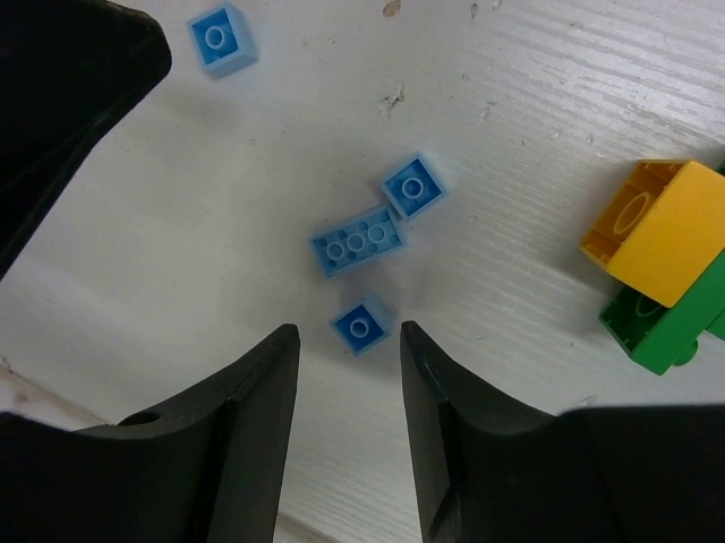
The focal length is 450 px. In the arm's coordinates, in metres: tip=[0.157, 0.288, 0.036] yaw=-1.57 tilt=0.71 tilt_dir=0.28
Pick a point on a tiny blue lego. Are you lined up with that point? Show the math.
Tiny blue lego: at (364, 325)
Going straight down, the gripper lands at: (353, 327)
Error right in the picture ≈ 0.004 m
Error up in the picture ≈ 0.000 m
Picture right, in the arm's axes = (cos(yaw), sin(yaw)) = (cos(-1.57), sin(-1.57)) = (0.001, -1.000)
Picture up, in the arm's axes = (-sin(yaw), cos(yaw)) = (1.000, 0.001)
Move = error right × picture right + error up × picture up = 0.004 × (0.001, -1.000) + 0.000 × (1.000, 0.001) = (0.000, -0.004) m
New position = tip + move = (0.157, 0.288) + (0.000, -0.004) = (0.157, 0.284) m
Distance to move = √(0.000² + (-0.004)²) = 0.004 m
Lined up (within 0.02 m)? 0.004 < 0.02, so yes
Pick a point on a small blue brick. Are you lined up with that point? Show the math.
Small blue brick: at (222, 42)
Going straight down, the gripper lands at: (353, 327)
Error right in the picture ≈ -0.038 m
Error up in the picture ≈ 0.093 m
Picture right, in the arm's axes = (cos(yaw), sin(yaw)) = (cos(-1.57), sin(-1.57)) = (0.001, -1.000)
Picture up, in the arm's axes = (-sin(yaw), cos(yaw)) = (1.000, 0.001)
Move = error right × picture right + error up × picture up = -0.038 × (0.001, -1.000) + 0.093 × (1.000, 0.001) = (0.093, 0.038) m
New position = tip + move = (0.157, 0.288) + (0.093, 0.038) = (0.250, 0.326) m
Distance to move = √(0.093² + 0.038²) = 0.100 m
Lined up (within 0.02 m)? 0.100 ≥ 0.02, so no
